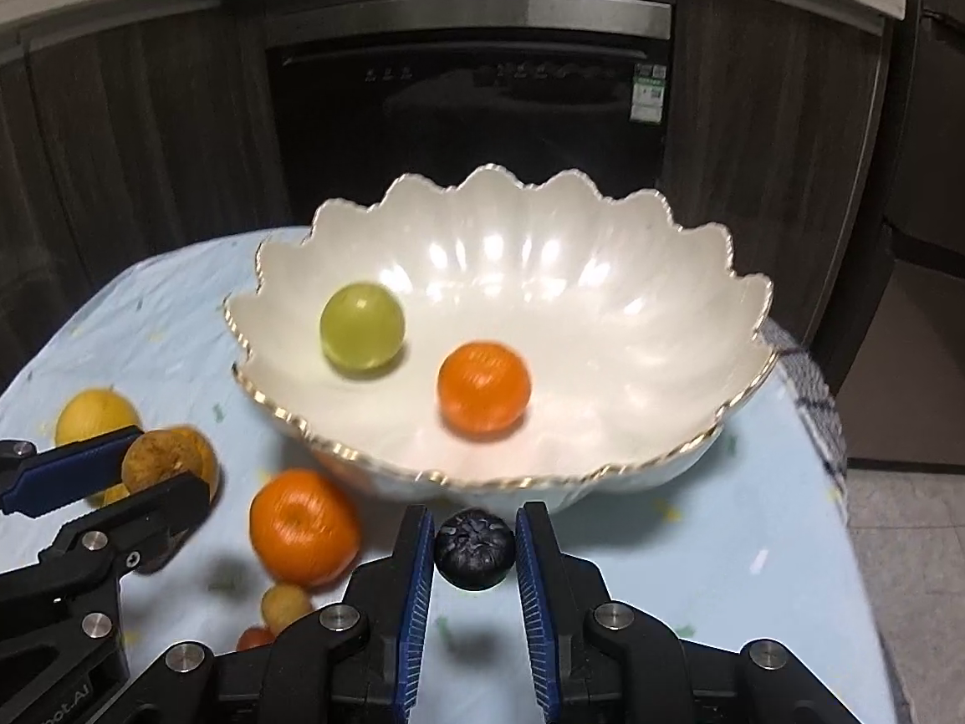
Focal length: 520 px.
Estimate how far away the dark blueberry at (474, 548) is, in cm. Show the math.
Physical size ≈ 2.0 cm
Edge pixels: (461, 588), (487, 511)
Size in pixels = √((487 − 461)² + (588 − 511)²) = 81 px
Distance from the camera = focal length × physical size / size in pixels = 520 × 2.0 / 81 = 12.8 cm
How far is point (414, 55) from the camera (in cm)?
60.7
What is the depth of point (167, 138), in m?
0.532
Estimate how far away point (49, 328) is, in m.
0.409
